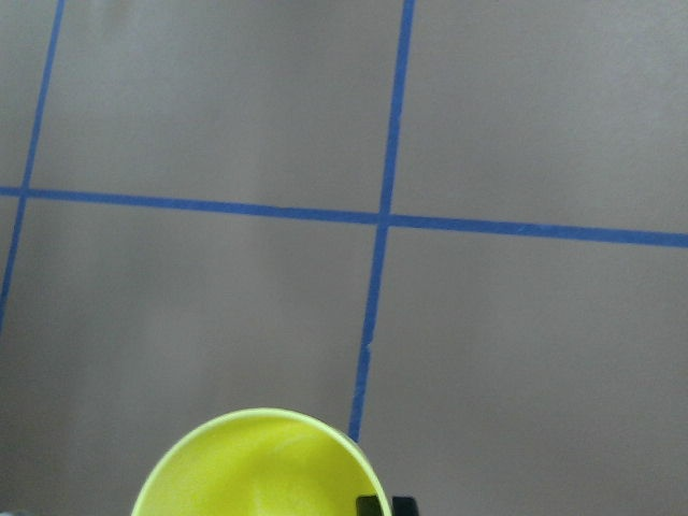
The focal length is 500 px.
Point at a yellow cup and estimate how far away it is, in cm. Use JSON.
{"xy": [254, 461], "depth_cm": 21.4}
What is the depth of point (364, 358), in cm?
40.5
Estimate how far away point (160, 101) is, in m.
0.494
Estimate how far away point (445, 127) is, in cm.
41.0
